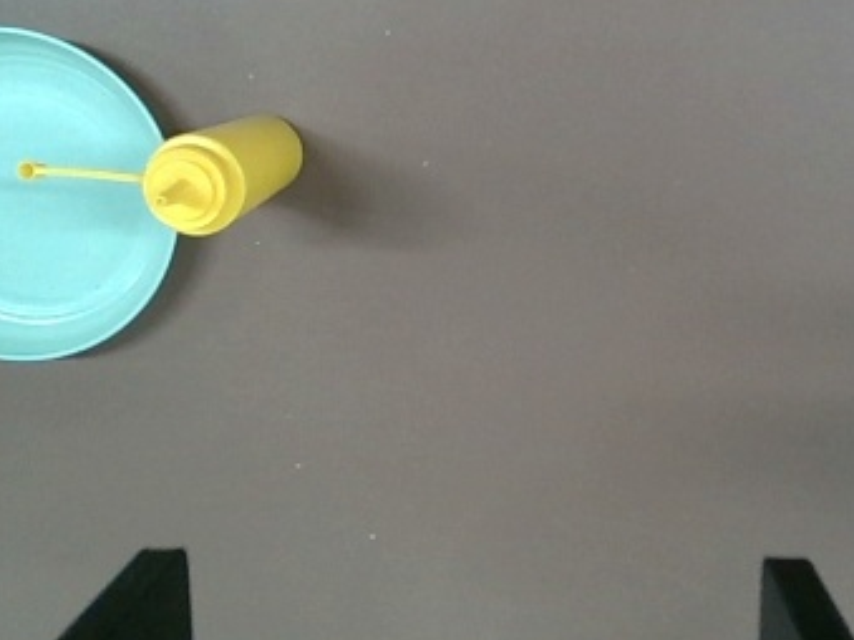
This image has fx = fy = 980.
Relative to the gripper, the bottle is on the left.
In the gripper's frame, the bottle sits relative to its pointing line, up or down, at 49 millimetres up.
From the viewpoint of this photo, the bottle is 441 millimetres away.
